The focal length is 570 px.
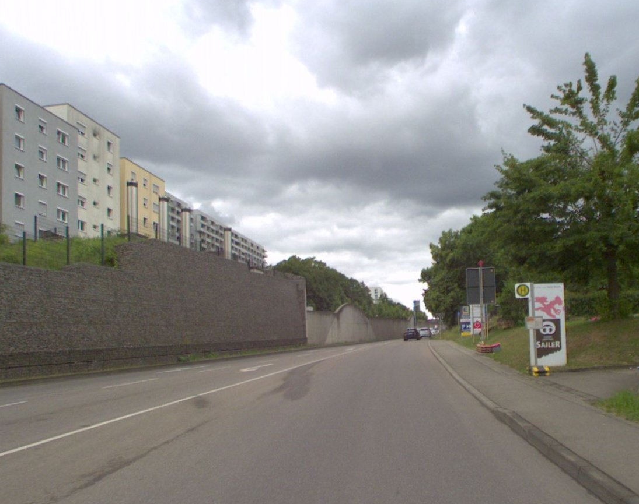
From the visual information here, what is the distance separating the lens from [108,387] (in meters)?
15.5

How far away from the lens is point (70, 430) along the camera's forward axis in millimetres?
8511

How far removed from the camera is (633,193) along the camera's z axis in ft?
59.7

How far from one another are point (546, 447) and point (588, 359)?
10.5 m

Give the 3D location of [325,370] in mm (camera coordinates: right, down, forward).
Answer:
(276, 4146, 19528)

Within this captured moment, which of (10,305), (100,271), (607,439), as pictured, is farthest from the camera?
(100,271)

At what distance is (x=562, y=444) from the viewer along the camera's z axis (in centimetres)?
604

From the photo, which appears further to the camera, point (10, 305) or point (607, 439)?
point (10, 305)

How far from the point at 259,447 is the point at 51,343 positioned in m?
16.1

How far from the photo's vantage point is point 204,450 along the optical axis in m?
6.89

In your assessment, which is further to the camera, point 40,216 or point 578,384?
point 40,216

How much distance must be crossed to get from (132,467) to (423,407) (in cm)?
566

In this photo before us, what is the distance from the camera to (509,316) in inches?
1274

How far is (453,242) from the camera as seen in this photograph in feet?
232

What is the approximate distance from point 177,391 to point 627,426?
10.5 m

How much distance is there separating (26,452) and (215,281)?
28193 mm

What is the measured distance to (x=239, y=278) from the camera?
38.6m

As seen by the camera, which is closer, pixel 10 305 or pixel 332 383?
pixel 332 383

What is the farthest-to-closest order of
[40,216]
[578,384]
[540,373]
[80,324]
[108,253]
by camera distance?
[40,216] → [108,253] → [80,324] → [540,373] → [578,384]

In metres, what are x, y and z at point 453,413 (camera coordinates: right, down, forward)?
(2.30, 2.74, 9.28)

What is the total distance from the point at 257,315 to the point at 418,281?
35.8 meters

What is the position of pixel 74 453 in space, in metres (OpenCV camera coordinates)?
(-3.00, 2.47, 6.90)

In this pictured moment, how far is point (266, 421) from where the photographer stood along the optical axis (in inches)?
355
